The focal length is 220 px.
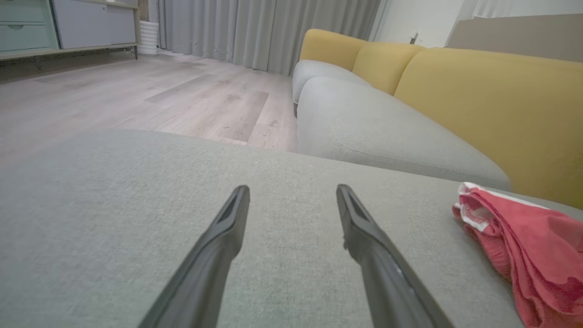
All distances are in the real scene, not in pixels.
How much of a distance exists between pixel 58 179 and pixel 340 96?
0.89 metres

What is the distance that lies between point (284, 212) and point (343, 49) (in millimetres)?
2711

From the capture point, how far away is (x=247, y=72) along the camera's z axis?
9.691ft

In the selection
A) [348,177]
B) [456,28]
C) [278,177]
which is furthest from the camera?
[456,28]

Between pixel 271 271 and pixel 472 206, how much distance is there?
21.7 cm

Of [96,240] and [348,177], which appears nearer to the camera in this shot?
[96,240]

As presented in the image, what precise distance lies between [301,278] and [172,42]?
4002 mm

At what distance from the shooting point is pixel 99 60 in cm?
200.6

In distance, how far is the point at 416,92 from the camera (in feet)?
4.11

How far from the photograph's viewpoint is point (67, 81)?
1.41m

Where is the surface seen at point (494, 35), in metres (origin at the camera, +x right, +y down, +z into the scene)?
(1.101, -0.747, 1.137)

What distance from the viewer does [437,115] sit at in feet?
3.41

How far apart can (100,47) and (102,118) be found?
1.26 meters

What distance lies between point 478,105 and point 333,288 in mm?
1005

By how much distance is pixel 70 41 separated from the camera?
1519 mm

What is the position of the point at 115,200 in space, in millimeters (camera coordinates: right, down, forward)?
(-160, 24, 199)

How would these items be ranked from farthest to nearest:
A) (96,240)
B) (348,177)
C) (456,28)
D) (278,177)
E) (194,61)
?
(194,61)
(456,28)
(348,177)
(278,177)
(96,240)

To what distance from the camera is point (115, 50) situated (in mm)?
2427

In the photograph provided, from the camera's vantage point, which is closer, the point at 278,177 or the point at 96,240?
the point at 96,240

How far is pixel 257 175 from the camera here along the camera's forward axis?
27.6 centimetres

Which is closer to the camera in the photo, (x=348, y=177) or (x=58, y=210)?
(x=58, y=210)

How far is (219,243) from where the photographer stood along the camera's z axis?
0.07 m

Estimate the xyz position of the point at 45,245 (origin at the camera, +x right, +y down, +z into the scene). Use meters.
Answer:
(-0.176, 0.052, 0.150)
